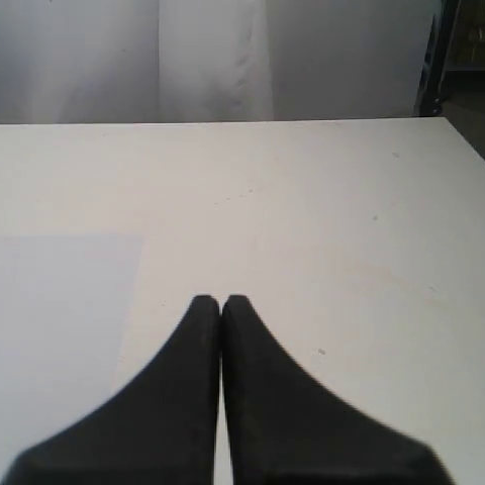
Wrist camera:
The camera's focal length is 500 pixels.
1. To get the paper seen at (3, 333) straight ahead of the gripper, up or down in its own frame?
The gripper should go down.
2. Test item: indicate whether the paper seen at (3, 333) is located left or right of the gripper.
From what I can see, left.
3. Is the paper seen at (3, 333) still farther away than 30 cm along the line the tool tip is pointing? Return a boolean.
False
